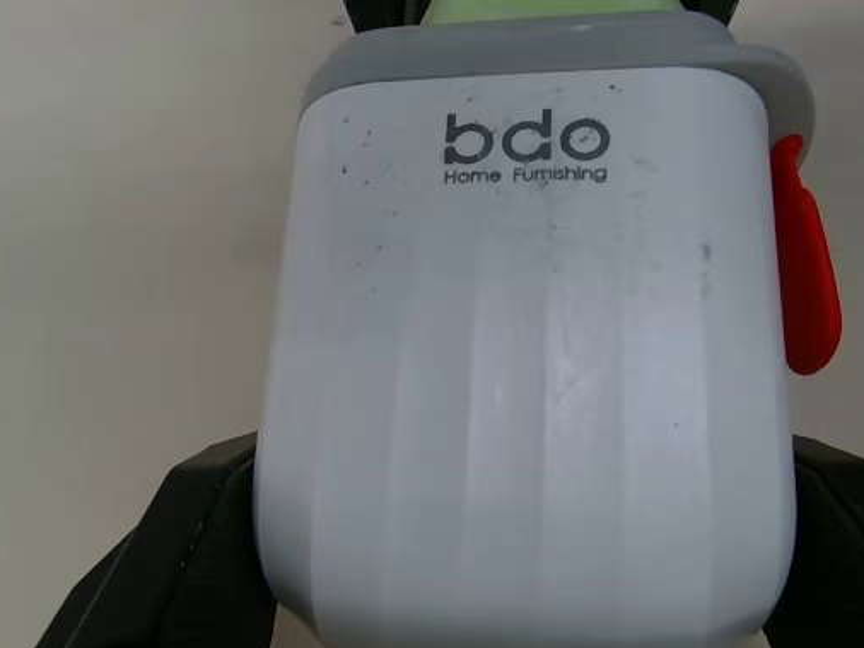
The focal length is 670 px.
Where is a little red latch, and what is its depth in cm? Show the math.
Location: (810, 289)
Endpoints: (796, 136), (817, 372)
Size in the image = √((817 - 796)² + (372 - 136)²) = 237 px
Actual size ≈ 3.1 cm
Depth = focal length · actual size / size in the image = 670 · 3.1 / 237 = 8.8 cm
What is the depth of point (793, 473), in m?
0.07
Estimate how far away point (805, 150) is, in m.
0.09
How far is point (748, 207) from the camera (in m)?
0.08
